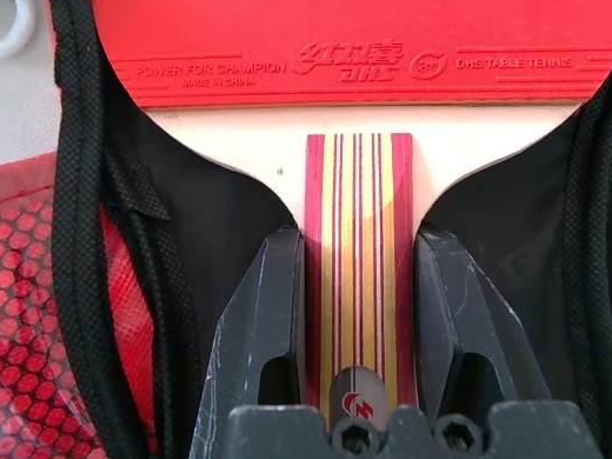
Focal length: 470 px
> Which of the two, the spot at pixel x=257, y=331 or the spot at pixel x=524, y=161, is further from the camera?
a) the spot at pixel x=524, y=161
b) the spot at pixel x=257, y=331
a
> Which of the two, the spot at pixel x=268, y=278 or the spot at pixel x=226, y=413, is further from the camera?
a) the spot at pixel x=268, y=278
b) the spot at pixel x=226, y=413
a
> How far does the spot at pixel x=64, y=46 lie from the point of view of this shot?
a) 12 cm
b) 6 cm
a
